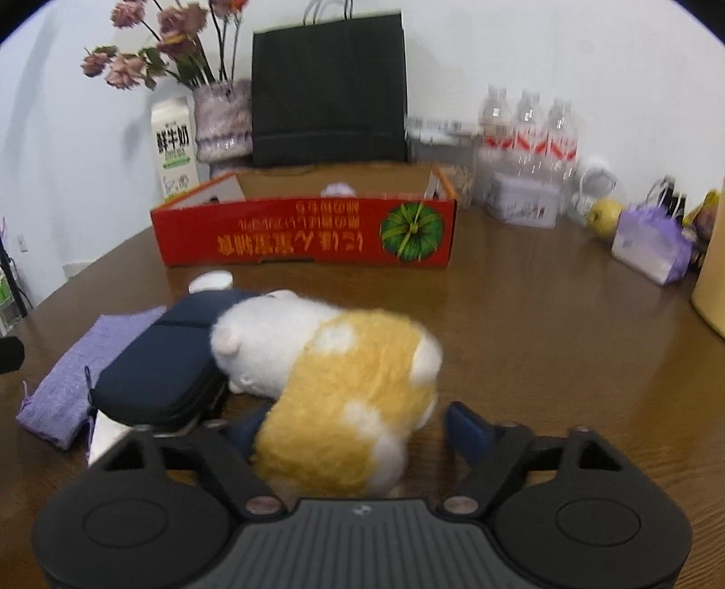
Input: Report the point-to-point distance between the navy zip case near (168,363) and the apple near (605,215).
Output: 0.543 m.
Input: Tell me how far into the scene the navy zip case near (168,363) sits, measured from the camera.
Output: 0.159 m.
Input: Checking: how far is the tin near (524,206) from the surface at (601,321)?
Output: 0.265 m.
